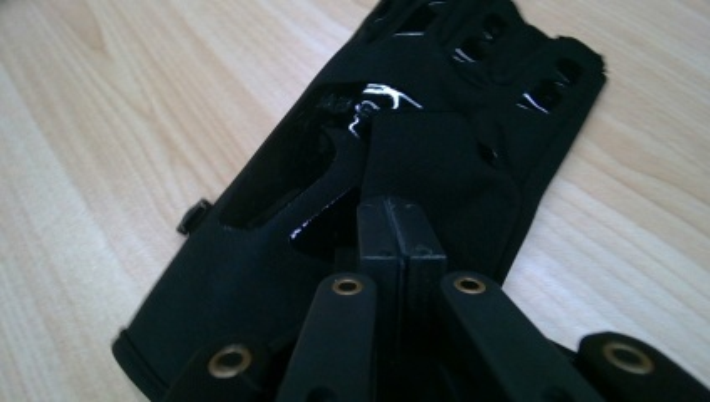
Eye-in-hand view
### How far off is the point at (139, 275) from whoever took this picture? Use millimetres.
around 123 mm

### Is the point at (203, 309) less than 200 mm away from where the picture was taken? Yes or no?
yes

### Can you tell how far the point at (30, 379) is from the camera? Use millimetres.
around 109 mm

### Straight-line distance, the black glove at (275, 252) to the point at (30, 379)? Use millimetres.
around 85 mm

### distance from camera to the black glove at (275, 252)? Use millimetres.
around 102 mm

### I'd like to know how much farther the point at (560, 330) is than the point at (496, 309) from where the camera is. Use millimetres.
around 52 mm

